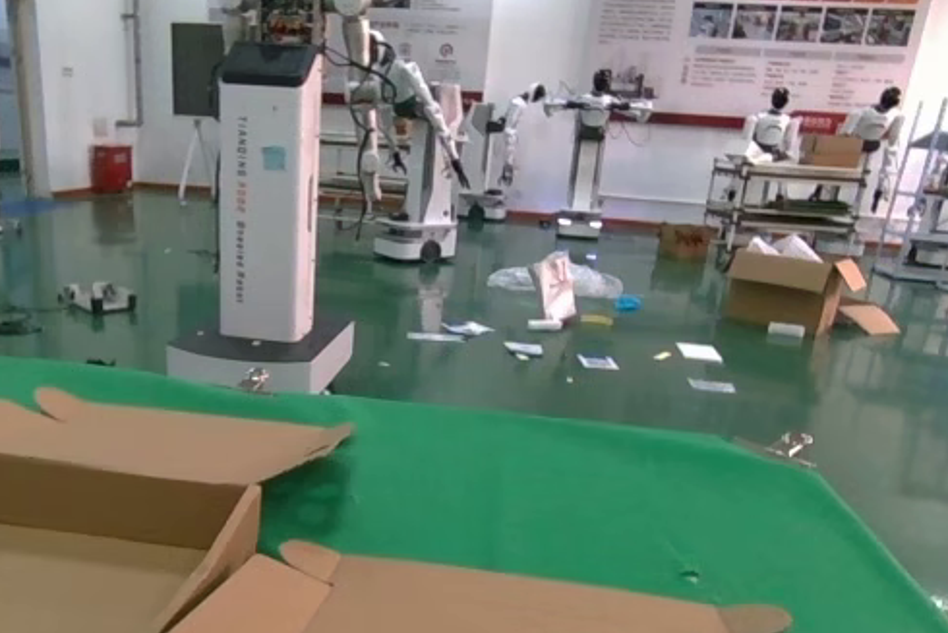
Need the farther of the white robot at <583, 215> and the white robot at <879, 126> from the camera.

The white robot at <583, 215>

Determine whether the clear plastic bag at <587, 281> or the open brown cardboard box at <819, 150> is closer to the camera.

The clear plastic bag

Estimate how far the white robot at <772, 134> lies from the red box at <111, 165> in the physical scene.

5542 mm

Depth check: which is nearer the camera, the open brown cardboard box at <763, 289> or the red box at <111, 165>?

The open brown cardboard box

